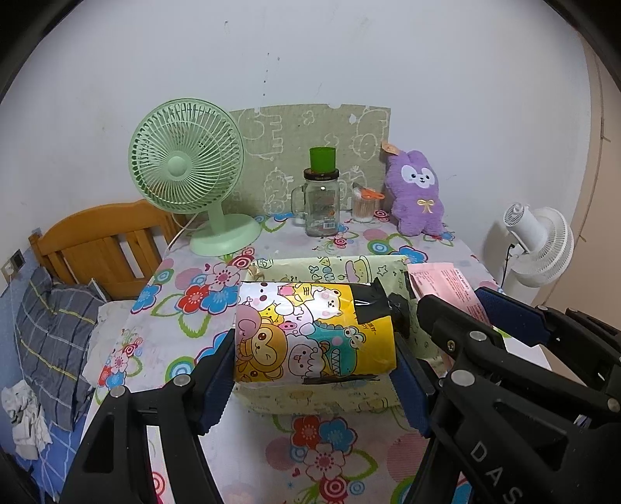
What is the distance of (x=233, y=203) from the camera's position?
598mm

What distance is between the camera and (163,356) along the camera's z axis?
0.28 meters

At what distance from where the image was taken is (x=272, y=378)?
0.09 meters

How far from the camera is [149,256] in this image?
24.90 inches

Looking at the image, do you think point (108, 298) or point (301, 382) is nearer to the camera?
point (301, 382)

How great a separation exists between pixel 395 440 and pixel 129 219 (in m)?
0.79

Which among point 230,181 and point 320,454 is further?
point 230,181

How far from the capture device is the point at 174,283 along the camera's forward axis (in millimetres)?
404

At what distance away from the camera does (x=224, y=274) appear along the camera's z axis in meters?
0.42

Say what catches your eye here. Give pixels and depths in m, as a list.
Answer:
- yellow cartoon pack (314,333): 0.100 m

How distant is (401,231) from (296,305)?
1.532 feet

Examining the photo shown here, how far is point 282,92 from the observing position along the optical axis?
434 millimetres

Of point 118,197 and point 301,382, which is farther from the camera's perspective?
point 118,197

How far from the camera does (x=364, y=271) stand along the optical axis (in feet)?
0.94

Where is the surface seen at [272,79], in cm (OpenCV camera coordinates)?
(-9.3, -43.8, 40.9)

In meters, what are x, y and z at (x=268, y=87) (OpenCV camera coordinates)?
(-0.103, -0.422, 0.421)

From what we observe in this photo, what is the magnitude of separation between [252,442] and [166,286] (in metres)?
0.33

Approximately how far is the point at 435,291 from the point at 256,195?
21.97 inches
